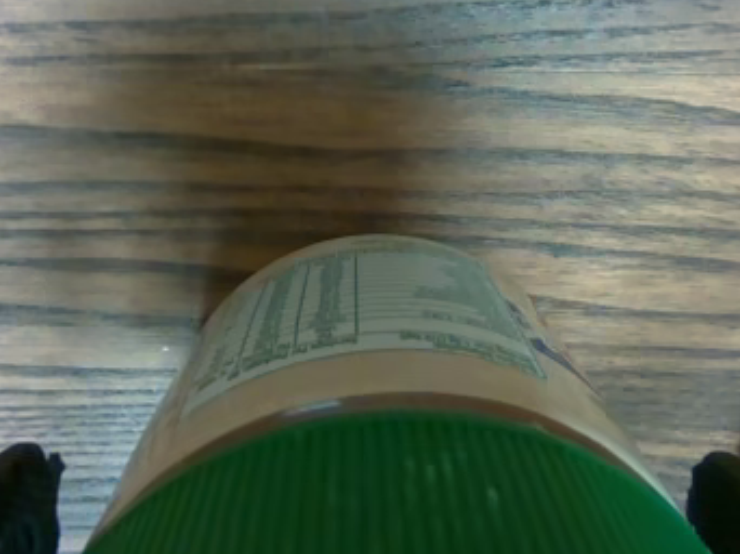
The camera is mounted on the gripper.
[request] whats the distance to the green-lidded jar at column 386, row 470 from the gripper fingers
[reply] 4.6 centimeters
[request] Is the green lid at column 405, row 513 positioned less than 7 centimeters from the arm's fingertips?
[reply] Yep
